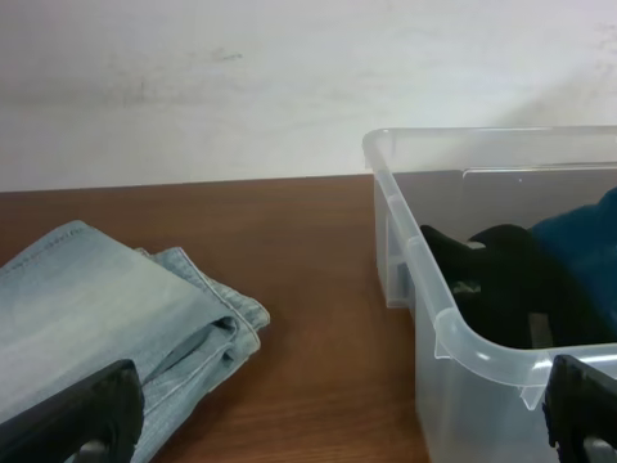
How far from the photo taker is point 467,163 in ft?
1.229

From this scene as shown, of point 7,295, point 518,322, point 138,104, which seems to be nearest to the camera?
point 518,322

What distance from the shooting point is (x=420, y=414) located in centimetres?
26.3

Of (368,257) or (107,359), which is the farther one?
(368,257)

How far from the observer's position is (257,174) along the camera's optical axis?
2.025ft

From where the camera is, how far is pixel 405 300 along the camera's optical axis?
36.1 centimetres

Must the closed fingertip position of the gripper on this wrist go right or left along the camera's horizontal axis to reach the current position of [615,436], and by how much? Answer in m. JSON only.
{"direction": "right", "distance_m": 0.046}

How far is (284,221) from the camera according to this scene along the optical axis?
50.8cm

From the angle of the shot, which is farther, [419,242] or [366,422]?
[366,422]

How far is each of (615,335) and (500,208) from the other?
170mm

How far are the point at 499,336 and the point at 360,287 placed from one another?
0.158m

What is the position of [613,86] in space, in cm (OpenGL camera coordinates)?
(46.4, 22.1, -58.8)

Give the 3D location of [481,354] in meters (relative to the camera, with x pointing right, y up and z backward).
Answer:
(0.064, -0.046, -0.149)

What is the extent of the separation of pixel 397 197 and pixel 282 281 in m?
0.181

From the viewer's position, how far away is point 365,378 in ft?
0.983

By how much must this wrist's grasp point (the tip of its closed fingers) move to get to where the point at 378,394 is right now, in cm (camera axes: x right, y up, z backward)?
(4.1, -8.0, -19.3)

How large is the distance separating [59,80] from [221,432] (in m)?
0.484

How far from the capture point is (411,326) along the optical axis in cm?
34.6

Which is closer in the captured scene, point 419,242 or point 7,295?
point 419,242

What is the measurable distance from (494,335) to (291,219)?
302 millimetres

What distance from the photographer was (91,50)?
1.731ft

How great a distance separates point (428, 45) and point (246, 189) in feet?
1.034

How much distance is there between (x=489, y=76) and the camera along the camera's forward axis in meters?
0.570

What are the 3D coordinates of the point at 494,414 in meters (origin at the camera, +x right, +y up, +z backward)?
(0.080, -0.079, -0.172)

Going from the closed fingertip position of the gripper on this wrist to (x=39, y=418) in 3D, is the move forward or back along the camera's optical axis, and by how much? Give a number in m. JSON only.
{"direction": "back", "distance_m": 0.024}

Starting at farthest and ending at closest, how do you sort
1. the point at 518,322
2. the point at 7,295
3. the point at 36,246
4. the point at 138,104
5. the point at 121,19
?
the point at 138,104
the point at 121,19
the point at 36,246
the point at 7,295
the point at 518,322

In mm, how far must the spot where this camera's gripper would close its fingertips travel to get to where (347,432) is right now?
194
